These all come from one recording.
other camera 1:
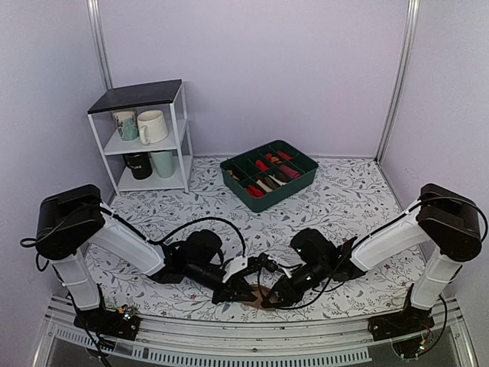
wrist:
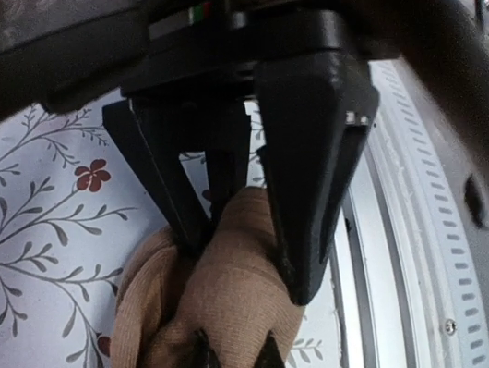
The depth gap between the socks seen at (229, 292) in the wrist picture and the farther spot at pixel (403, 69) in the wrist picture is 22.3 cm.
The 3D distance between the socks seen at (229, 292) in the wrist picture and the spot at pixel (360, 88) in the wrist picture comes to 6.5 cm.
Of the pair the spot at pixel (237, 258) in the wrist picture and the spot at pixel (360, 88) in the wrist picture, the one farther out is the spot at pixel (237, 258) in the wrist picture.
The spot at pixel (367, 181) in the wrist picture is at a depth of 19.1 cm.
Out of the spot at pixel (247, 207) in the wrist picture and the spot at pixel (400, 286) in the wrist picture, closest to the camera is the spot at pixel (247, 207) in the wrist picture.
